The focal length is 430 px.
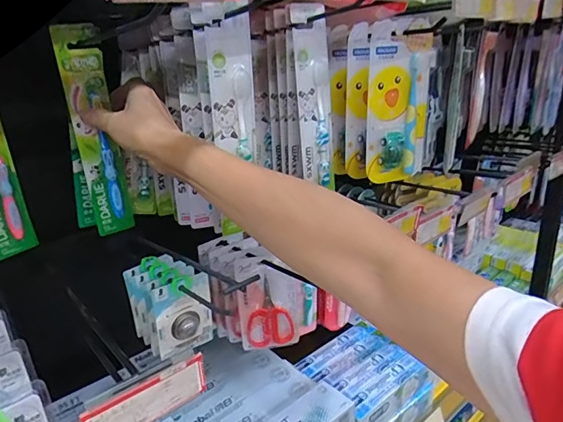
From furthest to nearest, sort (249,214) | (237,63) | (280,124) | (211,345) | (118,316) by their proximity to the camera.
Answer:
1. (211,345)
2. (118,316)
3. (280,124)
4. (237,63)
5. (249,214)

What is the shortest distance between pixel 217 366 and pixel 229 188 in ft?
1.452

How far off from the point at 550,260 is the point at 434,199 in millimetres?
543

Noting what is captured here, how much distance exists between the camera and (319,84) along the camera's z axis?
0.524m

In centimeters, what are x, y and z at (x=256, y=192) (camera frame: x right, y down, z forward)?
(-2.1, -1.5, 35.2)

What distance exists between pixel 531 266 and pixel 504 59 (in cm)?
48.6

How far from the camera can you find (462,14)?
1.489 ft

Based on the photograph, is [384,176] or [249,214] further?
[384,176]

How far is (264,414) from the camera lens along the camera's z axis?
61.8 centimetres

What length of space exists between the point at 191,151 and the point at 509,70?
0.839 meters

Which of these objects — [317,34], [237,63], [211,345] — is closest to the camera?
[237,63]

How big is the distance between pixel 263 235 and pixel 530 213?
121.8cm

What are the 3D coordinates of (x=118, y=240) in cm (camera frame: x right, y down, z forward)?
(-24.6, 4.5, 65.0)

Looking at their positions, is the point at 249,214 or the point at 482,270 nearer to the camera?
the point at 249,214

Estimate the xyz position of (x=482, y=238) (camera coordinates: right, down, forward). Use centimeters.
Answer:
(46.6, 6.3, 99.4)

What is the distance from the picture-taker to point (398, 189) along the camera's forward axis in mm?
791

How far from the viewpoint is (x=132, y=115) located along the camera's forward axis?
0.399 metres

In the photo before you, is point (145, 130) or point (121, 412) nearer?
point (121, 412)

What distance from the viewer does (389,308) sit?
302 mm

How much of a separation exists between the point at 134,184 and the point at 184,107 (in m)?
0.166

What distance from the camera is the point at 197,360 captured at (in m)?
0.332

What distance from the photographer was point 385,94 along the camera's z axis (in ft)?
1.821

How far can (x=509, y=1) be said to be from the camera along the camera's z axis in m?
0.567
